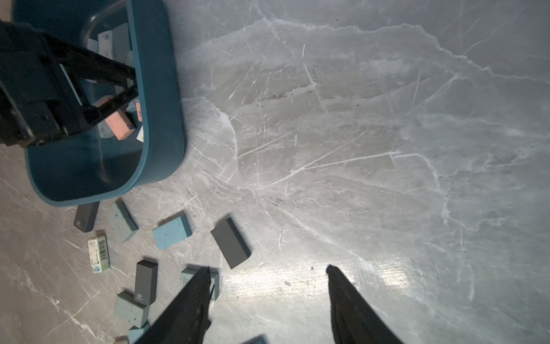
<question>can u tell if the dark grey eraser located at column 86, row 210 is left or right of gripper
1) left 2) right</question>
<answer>1)</answer>
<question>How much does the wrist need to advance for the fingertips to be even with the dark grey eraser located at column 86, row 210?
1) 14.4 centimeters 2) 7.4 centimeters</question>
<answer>1)</answer>
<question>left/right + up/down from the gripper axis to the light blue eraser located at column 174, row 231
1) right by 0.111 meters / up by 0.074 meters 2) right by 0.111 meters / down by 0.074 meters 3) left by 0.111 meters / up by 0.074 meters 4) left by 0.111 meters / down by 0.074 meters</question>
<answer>4)</answer>
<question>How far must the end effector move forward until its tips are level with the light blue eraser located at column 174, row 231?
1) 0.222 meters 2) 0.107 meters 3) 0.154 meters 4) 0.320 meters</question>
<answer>2)</answer>
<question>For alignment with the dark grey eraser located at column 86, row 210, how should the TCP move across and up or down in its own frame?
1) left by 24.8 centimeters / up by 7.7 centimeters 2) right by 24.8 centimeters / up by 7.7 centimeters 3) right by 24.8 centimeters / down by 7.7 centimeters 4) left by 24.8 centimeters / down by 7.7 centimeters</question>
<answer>4)</answer>
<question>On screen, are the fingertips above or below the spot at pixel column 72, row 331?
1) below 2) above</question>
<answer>2)</answer>
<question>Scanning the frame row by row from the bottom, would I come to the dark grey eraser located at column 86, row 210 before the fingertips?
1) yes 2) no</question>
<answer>2)</answer>
